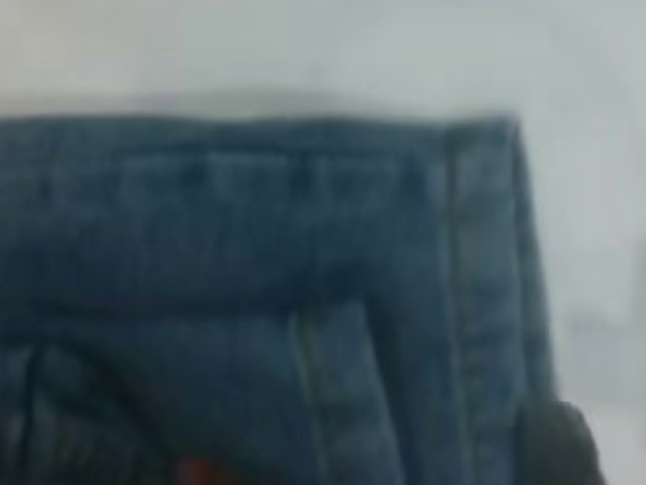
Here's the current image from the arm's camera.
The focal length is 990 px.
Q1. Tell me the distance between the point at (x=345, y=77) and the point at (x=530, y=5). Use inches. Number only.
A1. 2

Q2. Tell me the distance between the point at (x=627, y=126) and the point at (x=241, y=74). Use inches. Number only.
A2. 4

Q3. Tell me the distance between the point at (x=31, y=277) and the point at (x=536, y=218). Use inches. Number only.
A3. 6

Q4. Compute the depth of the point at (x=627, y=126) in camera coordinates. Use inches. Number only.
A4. 10

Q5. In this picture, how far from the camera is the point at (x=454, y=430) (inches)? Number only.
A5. 10

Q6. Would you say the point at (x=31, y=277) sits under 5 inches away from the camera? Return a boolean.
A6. false

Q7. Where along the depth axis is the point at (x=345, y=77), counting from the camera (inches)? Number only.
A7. 11

